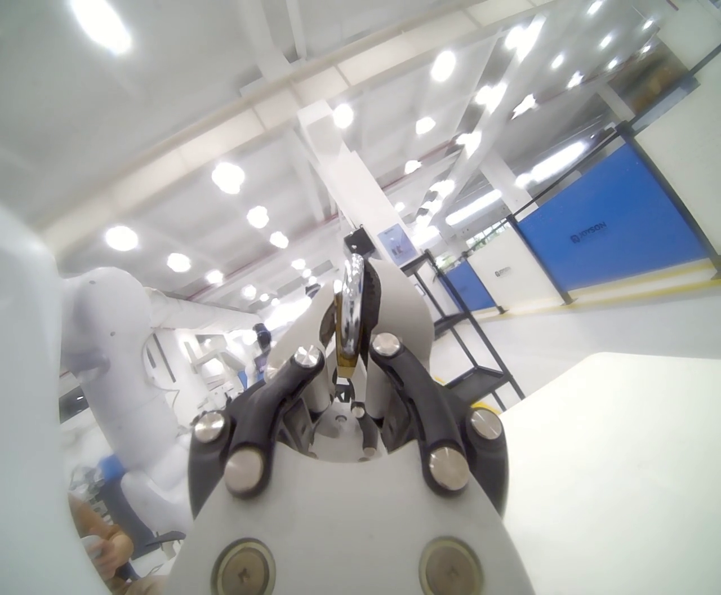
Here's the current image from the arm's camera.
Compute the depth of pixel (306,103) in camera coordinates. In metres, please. 2.562 m.
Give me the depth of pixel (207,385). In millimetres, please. 5004 mm.
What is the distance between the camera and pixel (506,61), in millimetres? 3537 mm.
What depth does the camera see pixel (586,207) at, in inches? 84.2 in.
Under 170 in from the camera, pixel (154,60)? Yes.
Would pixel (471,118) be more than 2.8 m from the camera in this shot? Yes.
